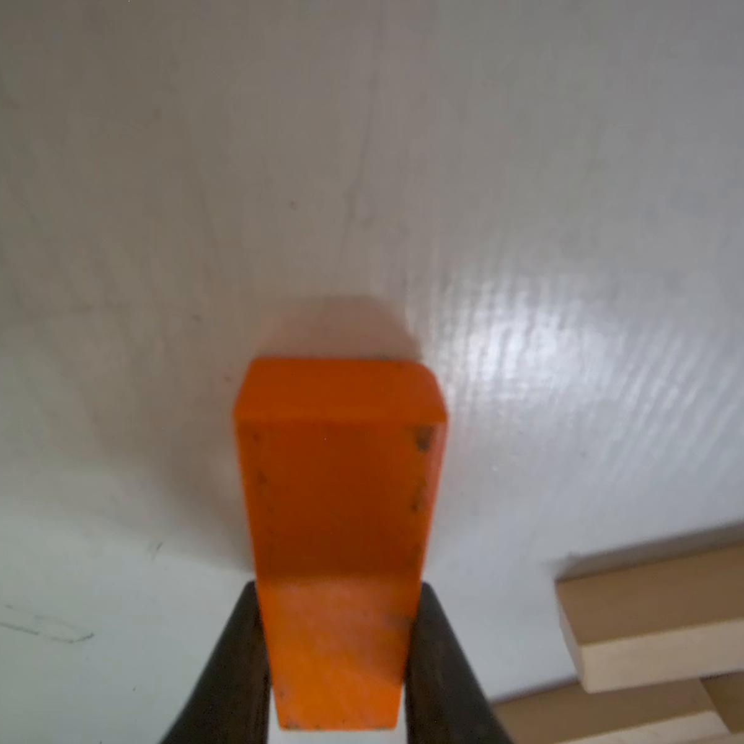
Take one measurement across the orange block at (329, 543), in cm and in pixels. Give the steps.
True size: about 2.8 cm
Endpoints: (252, 543), (425, 545)
Size in pixels = sqrt((425 - 252)^2 + (545 - 543)^2) = 173 px
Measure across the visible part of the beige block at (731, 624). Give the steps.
True size: about 3.0 cm
Endpoints: (715, 549), (741, 669)
Size in pixels = sqrt((741 - 715)^2 + (669 - 549)^2) = 123 px
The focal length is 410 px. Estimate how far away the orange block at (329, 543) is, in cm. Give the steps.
Depth = focal length * true size / size in pixels = 410 * 2.8 / 173 = 6.6 cm
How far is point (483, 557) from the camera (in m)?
0.096
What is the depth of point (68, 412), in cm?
7.1
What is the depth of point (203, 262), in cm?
5.6
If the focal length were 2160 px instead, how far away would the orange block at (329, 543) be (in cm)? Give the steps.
Depth = focal length * true size / size in pixels = 2160 * 2.8 / 173 = 35.0 cm
